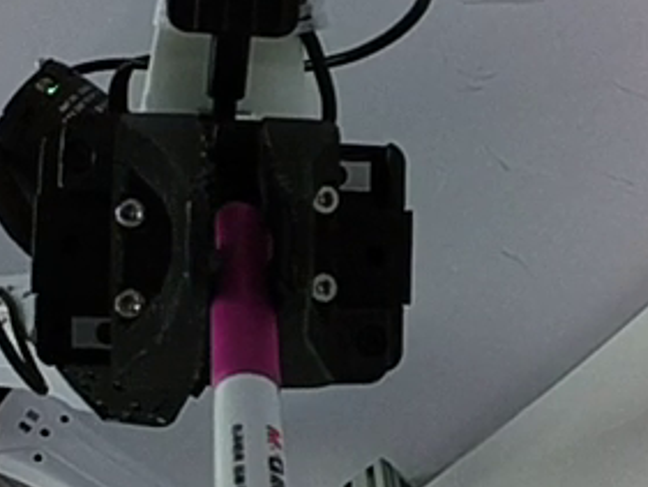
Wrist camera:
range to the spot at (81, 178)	7.8 inches
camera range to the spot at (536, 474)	24.2 inches
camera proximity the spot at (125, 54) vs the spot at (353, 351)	the spot at (353, 351)
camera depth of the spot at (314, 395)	28.1 inches
